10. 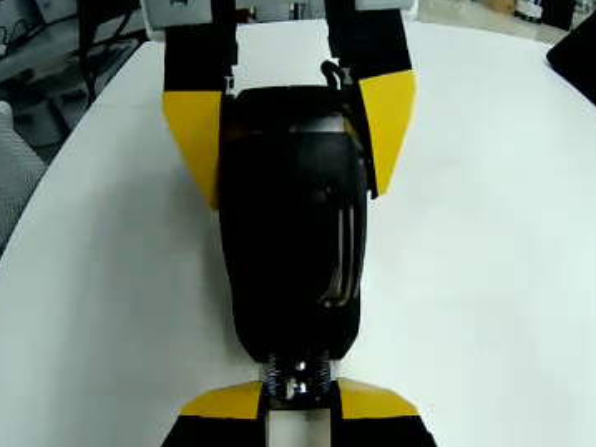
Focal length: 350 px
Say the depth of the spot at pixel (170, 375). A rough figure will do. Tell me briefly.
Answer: The camera is 13 cm from the spot at pixel (170, 375).
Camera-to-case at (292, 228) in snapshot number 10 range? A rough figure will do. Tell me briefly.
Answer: It's 9 cm away.
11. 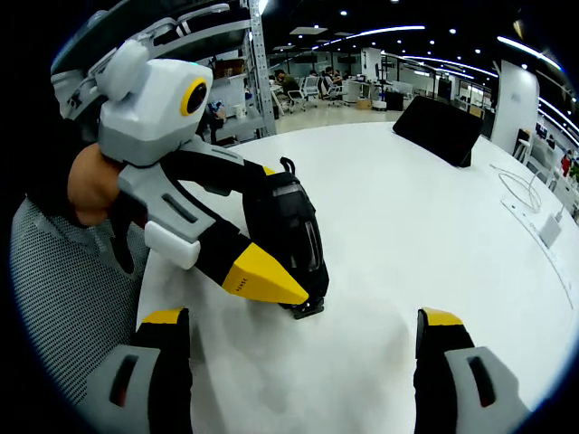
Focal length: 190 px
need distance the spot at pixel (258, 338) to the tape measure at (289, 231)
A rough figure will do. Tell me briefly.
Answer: Approximately 9 cm.
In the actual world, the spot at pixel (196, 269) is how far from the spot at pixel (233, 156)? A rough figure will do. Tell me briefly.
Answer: About 12 cm.
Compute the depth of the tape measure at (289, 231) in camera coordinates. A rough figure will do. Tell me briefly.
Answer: About 11 cm.
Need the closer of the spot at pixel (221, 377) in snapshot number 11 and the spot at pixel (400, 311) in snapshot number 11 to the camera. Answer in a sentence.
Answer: The spot at pixel (221, 377) in snapshot number 11 is the nearer one.
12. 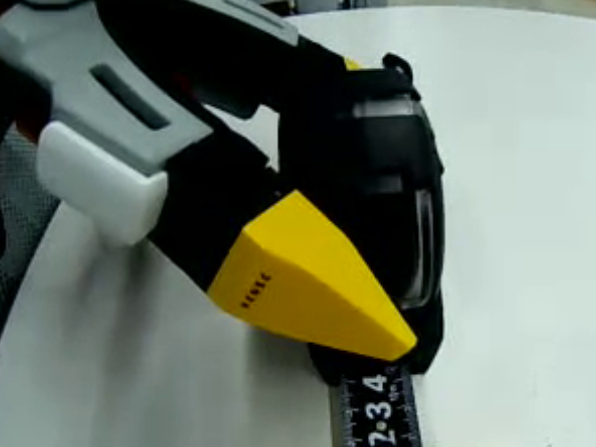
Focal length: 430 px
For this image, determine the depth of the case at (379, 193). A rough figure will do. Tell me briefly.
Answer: Roughly 10 cm.
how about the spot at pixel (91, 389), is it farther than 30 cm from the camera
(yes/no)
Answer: no
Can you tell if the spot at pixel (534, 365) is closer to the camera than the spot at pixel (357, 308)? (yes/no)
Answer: no
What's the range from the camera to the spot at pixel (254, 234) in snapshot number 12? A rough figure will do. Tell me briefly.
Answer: About 9 cm from the camera.
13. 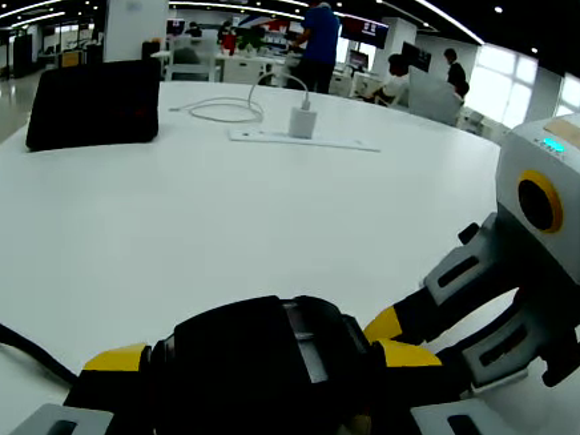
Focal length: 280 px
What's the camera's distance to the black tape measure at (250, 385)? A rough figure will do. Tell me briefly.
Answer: Its depth is about 7 cm.
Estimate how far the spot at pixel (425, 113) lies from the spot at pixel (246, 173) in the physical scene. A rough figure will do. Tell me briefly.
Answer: About 149 cm.
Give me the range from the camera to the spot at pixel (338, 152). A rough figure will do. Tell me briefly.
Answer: It's 48 cm away.
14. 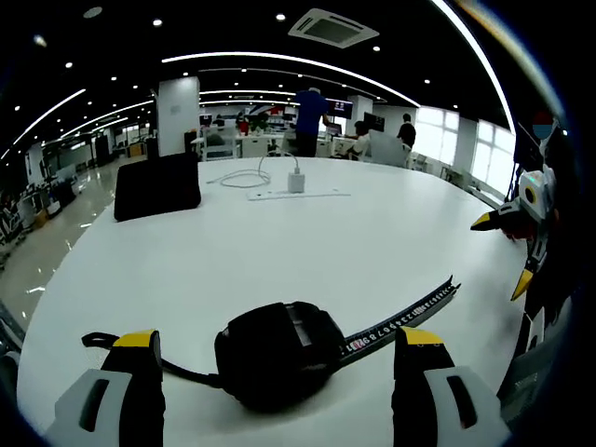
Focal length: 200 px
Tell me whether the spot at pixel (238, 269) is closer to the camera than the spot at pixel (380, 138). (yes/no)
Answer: yes
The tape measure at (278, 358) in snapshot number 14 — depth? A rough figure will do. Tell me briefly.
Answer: 8 cm from the camera.
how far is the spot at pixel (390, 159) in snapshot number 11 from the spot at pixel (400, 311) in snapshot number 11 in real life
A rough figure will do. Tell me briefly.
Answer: Somewhere around 28 cm.
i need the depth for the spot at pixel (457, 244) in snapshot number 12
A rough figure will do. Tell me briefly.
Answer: Maybe 18 cm.
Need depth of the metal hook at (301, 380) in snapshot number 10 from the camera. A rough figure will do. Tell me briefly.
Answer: It's about 11 cm away.
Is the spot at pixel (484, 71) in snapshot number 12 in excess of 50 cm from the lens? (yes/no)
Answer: no
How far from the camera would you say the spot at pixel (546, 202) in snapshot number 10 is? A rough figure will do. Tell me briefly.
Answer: 19 cm, roughly.
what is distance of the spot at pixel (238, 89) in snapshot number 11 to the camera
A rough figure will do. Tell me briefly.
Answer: It's 90 cm away.
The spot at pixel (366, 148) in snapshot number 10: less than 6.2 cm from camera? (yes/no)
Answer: no
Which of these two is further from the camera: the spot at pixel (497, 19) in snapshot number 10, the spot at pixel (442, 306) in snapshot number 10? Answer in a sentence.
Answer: It would be the spot at pixel (497, 19) in snapshot number 10.
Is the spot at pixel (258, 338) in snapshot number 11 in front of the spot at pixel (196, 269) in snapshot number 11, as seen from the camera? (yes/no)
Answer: yes
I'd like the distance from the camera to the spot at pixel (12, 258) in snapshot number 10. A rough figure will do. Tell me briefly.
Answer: Around 17 cm.
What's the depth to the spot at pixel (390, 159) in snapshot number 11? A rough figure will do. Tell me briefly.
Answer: Depth: 32 cm.
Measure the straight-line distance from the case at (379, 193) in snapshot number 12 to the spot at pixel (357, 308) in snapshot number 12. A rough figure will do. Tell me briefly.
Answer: Roughly 3 cm in a straight line.
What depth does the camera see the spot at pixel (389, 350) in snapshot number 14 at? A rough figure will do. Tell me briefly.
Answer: Estimated at 16 cm.
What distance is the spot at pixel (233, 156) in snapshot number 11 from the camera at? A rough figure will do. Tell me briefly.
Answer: Roughly 17 cm from the viewpoint.
